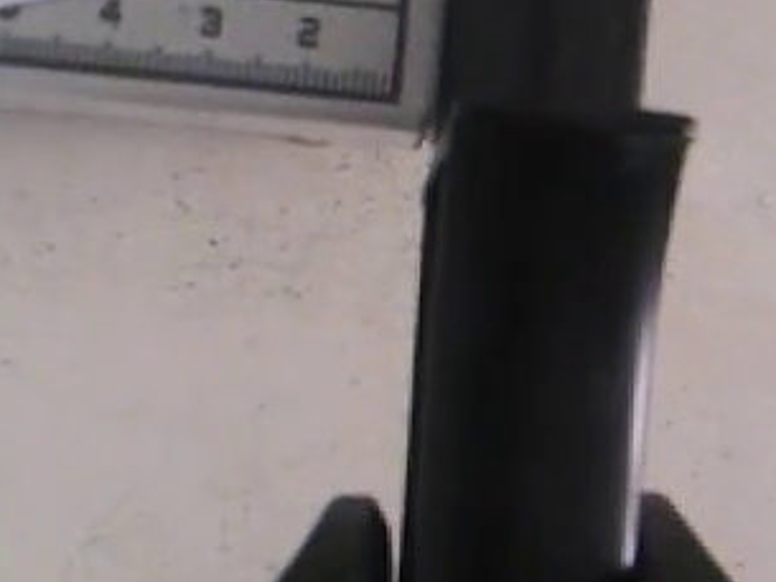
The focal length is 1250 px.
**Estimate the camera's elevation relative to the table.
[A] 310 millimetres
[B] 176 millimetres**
B

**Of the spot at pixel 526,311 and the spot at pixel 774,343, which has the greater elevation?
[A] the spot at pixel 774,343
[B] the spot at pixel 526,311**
B

